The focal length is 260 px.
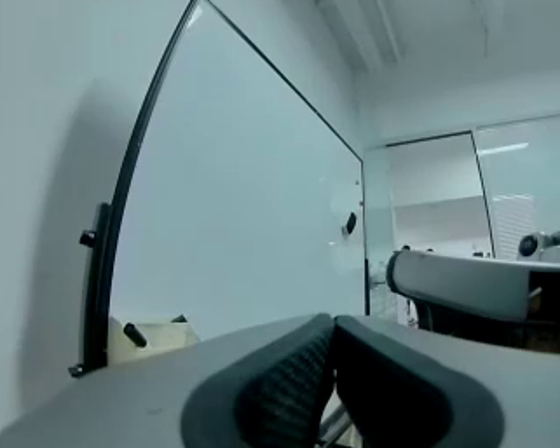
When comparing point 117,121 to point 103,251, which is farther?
point 117,121

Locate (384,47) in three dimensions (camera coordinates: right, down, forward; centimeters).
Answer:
(105.5, -187.9, 226.1)

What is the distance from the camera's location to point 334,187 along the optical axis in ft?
3.377

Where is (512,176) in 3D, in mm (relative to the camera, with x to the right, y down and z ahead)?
(1970, -348, 1689)

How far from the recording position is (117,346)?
1.139 ft

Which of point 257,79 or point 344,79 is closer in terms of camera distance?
point 257,79

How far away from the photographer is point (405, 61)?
7.508 ft

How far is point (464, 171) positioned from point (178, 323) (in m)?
2.441

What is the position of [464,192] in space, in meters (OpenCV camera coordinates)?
(1.622, -0.239, 1.954)

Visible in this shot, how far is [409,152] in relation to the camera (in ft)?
7.457

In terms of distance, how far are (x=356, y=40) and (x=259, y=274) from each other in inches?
101.19

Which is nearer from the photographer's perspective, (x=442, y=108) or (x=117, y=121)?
(x=117, y=121)

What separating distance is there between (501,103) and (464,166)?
29.13 inches

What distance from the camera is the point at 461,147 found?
1975 mm

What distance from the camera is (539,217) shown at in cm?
154.3

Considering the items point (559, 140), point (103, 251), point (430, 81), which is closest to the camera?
point (103, 251)

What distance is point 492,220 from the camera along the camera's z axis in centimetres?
177.5

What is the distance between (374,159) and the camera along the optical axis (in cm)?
240.2

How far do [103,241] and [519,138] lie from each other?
109.24 inches

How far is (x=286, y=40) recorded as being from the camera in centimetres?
149.3

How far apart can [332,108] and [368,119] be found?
65.3 cm

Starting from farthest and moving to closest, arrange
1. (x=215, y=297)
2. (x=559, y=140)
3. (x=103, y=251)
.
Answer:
(x=559, y=140)
(x=215, y=297)
(x=103, y=251)

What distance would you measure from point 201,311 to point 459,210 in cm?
230.4
